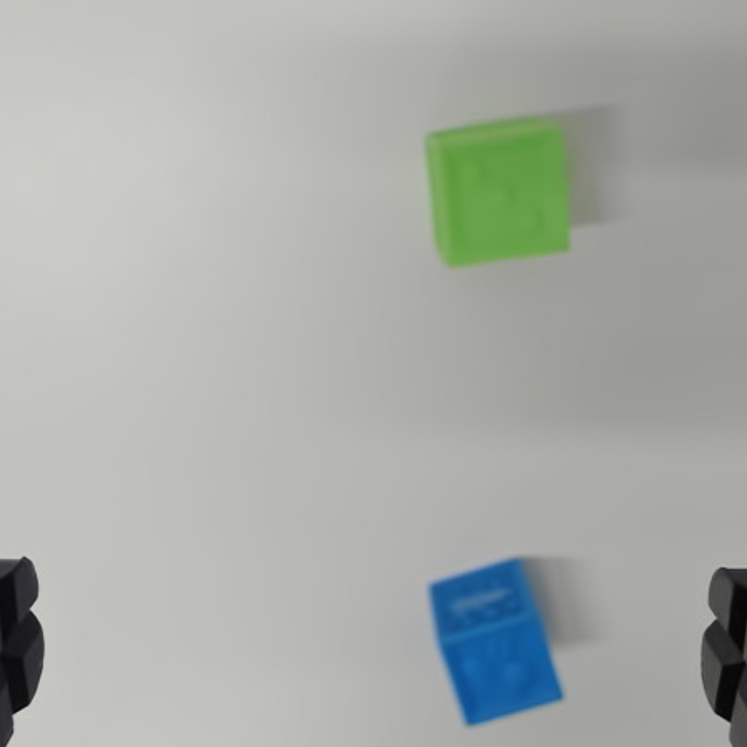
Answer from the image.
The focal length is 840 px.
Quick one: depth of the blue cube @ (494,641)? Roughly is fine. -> about 422 mm
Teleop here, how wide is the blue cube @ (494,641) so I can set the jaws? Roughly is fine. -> about 54 mm
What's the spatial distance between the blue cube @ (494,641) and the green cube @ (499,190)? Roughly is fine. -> about 222 mm
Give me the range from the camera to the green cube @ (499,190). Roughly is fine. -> about 361 mm
